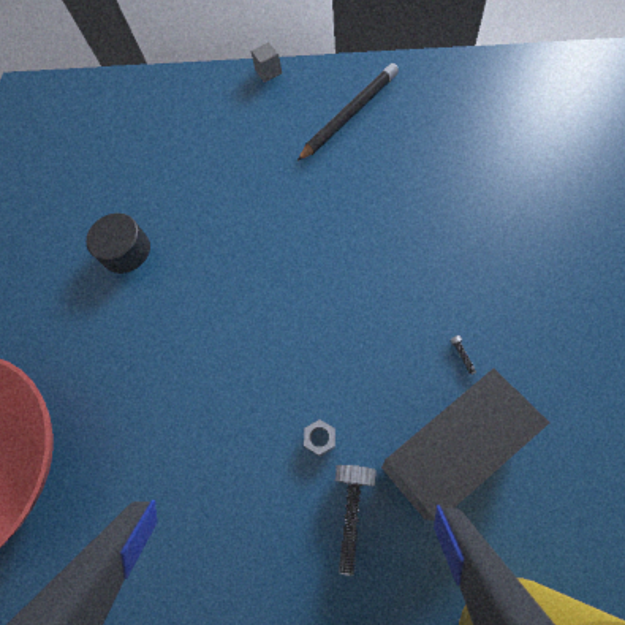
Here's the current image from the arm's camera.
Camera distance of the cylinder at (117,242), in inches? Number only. 13.1
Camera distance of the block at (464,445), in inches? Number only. 8.5
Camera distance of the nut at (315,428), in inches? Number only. 10.6
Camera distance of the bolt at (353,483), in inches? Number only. 9.6
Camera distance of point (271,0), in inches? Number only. 79.9
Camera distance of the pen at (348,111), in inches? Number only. 14.9
